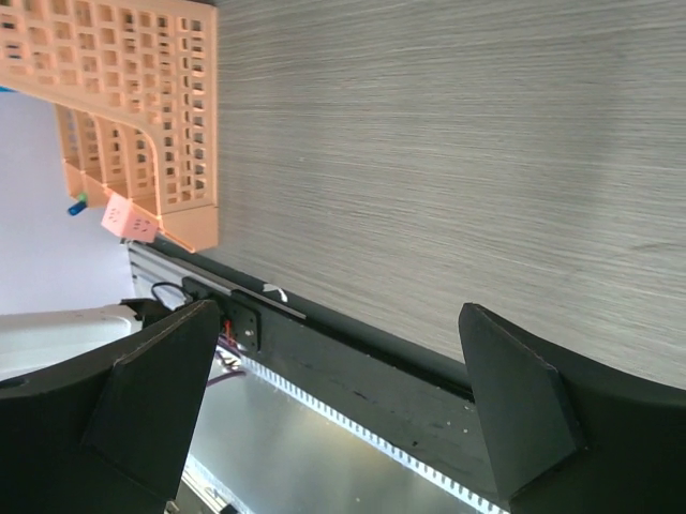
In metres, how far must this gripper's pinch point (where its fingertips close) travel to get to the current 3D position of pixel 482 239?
0.250

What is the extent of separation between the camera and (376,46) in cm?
38.0

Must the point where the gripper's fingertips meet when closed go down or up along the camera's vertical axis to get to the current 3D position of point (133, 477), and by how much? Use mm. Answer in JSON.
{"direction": "down", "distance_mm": 29}

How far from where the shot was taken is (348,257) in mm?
470

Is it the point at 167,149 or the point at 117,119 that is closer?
the point at 117,119

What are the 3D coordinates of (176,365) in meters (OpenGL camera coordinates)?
(-0.045, -0.029, -0.111)

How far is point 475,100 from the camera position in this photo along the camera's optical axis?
33.7cm

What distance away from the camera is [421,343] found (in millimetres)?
436

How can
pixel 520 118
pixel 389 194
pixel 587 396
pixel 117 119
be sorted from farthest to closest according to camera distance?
1. pixel 117 119
2. pixel 389 194
3. pixel 520 118
4. pixel 587 396

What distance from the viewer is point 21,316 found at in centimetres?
45.6

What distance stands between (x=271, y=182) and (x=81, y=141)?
0.359m

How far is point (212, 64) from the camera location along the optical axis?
0.524 metres

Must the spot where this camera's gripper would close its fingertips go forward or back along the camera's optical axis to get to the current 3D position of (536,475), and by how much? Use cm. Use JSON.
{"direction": "back", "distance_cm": 5.9}

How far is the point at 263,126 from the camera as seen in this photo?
0.504 meters

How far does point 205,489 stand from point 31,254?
609 millimetres

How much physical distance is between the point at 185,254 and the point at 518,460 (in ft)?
2.314

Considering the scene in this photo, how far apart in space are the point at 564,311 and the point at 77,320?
20.19 inches

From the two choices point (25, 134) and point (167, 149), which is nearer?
point (167, 149)

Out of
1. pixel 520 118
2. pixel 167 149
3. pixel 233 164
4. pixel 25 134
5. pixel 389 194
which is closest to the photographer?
pixel 520 118

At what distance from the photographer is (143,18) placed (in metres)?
0.450

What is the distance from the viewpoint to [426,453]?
1.542 ft

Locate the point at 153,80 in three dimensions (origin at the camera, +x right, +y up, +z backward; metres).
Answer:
(-0.220, 0.203, -0.480)

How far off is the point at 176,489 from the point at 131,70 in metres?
0.475

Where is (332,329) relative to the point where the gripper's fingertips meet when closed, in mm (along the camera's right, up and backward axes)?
(-12, -74, -384)

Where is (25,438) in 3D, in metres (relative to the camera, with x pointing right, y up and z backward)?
(-0.045, -0.026, -0.059)

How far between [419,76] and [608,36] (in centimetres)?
14.1

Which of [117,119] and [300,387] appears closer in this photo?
[117,119]
